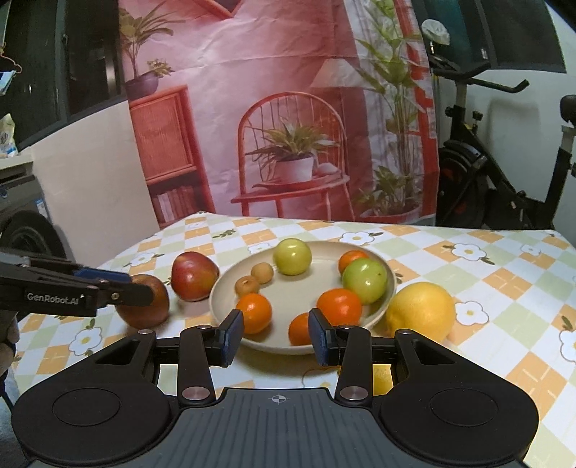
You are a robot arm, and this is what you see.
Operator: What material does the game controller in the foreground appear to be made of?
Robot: Black plastic
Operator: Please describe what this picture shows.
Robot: A black game controller appears in front of a plate of assorted fruit on a checked, floral tablecloth, with more fruit around the plate, a black gripper at the left, and a pink printed backdrop and an exercise bike behind.
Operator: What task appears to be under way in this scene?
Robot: Handling fruit with a gripper
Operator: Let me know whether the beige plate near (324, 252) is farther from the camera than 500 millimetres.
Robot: No
